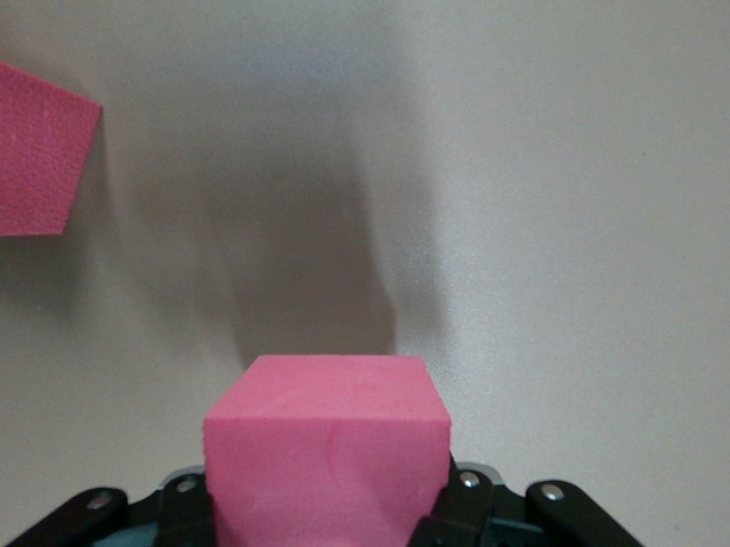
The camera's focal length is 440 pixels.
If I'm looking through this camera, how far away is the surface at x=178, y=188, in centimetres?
19.4 centimetres.
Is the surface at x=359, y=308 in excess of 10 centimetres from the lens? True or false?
True.
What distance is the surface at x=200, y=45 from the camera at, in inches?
7.3 inches.
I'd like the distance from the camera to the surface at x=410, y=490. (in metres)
0.107 metres.
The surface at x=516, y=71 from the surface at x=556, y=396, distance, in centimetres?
14.8 centimetres.
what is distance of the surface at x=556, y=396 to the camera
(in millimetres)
207 millimetres.
